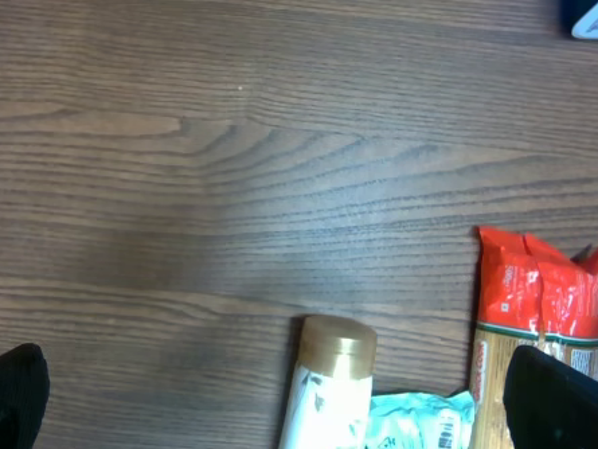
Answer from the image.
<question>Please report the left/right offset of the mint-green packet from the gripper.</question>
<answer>Right 9.8 cm</answer>
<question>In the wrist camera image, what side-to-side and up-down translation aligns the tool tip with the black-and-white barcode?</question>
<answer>Right 11.6 cm, then down 17.7 cm</answer>
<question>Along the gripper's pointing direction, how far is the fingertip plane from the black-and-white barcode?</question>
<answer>12.2 cm</answer>
